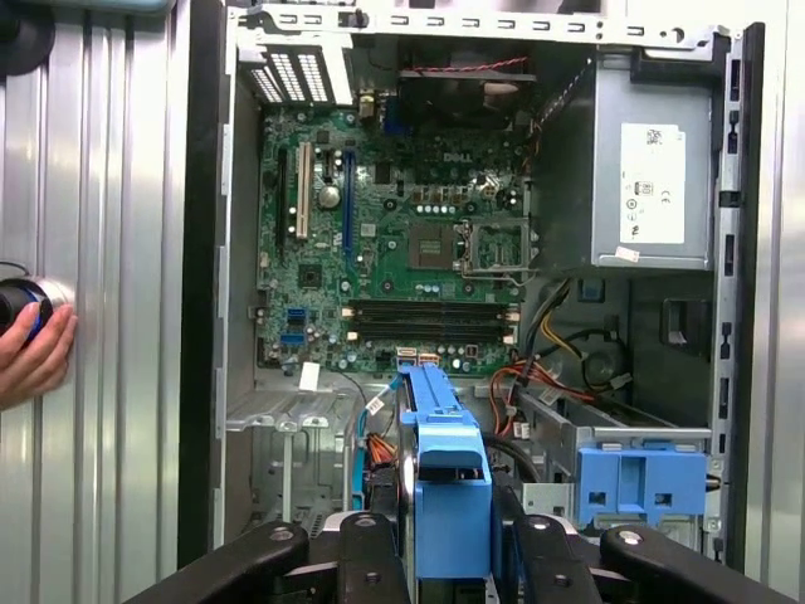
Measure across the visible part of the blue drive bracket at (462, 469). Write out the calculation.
Physical span ≈ 2.0 cm
Edges: (417, 474), (488, 467)
Span in the image = √((488 - 417)² + (474 - 467)²) = 71 px
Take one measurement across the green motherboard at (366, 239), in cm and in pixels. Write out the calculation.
Physical span ≈ 24.4 cm
Edges: (260, 236), (529, 245)
Span in the image = √((529 - 260)² + (245 - 236)²) = 269 px
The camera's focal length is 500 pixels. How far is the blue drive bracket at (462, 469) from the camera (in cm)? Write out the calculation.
Distance from the camera = focal length × physical span / span in the image = 500 × 2.0 / 71 = 14.1 cm
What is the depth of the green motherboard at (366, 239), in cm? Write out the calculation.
Distance from the camera = focal length × physical span / span in the image = 500 × 24.4 / 269 = 45.4 cm
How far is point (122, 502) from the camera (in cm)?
47.5
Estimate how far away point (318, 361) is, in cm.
45.8
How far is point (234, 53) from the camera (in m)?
0.31
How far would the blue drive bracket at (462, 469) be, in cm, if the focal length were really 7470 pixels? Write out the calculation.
Distance from the camera = focal length × physical span / span in the image = 7470 × 2.0 / 71 = 210.4 cm
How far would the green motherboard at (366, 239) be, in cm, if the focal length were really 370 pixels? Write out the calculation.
Distance from the camera = focal length × physical span / span in the image = 370 × 24.4 / 269 = 33.6 cm
